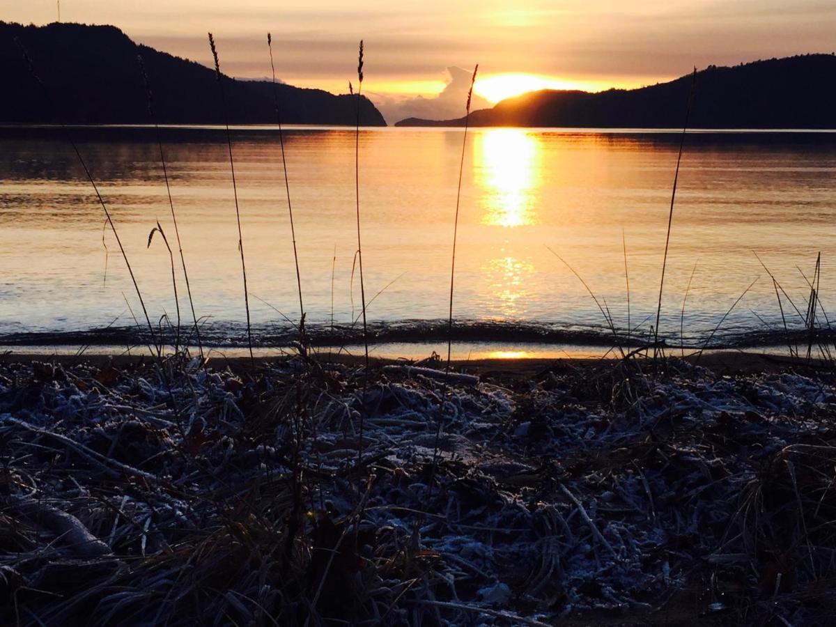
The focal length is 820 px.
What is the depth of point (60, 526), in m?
3.158
